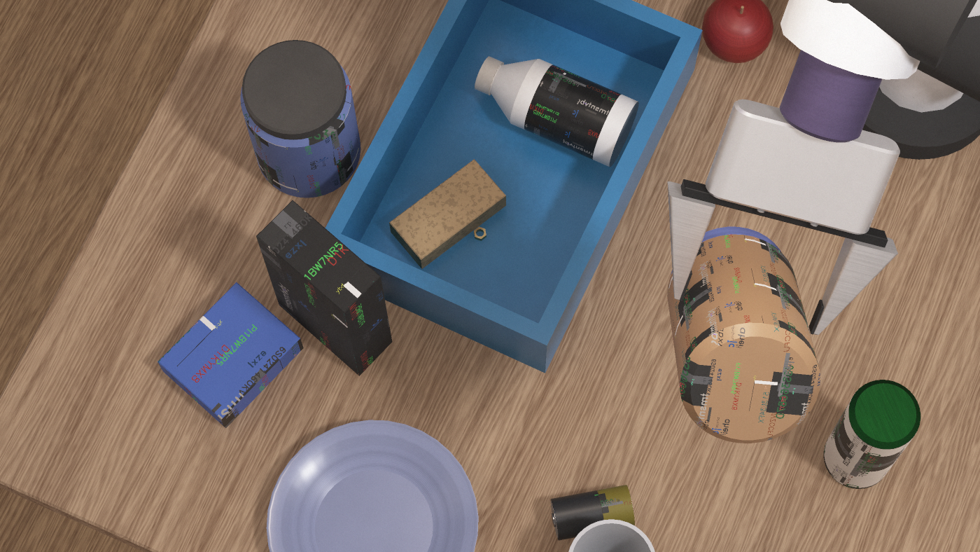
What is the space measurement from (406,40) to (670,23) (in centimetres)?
23.4

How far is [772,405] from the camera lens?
1211mm

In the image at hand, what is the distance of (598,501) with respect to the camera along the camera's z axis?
1569 millimetres

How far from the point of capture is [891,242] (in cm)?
124.4

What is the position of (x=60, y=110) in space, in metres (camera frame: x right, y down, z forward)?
(-0.545, -0.210, 2.564)

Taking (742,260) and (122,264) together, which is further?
(122,264)

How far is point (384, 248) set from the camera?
5.482ft

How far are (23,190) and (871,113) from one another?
124.2cm

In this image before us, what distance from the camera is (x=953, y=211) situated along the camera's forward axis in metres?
1.68

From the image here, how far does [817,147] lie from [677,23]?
48.1 cm

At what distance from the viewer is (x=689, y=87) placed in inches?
67.74

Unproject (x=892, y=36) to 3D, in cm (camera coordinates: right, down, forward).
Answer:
(22.6, -13.4, 113.2)

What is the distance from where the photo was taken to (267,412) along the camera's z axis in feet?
5.34

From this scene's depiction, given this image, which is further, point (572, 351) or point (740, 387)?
point (572, 351)

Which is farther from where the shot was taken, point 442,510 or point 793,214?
point 442,510

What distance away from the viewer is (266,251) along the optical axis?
4.988ft

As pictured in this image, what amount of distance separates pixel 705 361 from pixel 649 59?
1.868 ft
